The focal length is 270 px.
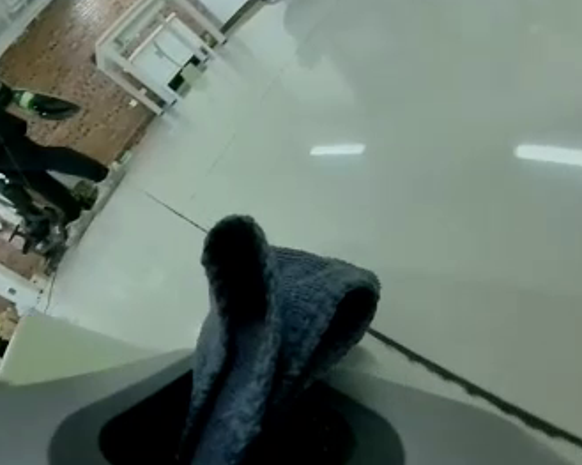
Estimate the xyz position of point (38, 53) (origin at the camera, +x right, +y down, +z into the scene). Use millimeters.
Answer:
(-3398, -2549, 2237)

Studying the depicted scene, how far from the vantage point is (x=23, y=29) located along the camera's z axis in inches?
78.03

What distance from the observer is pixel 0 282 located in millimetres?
2514

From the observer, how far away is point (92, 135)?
3.032 metres

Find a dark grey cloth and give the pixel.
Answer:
[262, 347]

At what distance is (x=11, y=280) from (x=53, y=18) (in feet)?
13.172

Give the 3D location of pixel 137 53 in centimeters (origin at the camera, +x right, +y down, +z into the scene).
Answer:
(-195.6, -241.5, 275.5)

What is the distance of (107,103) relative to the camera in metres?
3.036

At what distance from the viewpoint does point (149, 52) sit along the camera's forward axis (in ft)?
9.409

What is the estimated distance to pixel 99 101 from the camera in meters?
2.969

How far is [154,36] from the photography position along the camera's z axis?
281.0 cm

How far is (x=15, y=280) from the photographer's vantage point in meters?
2.677

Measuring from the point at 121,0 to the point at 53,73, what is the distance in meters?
1.525
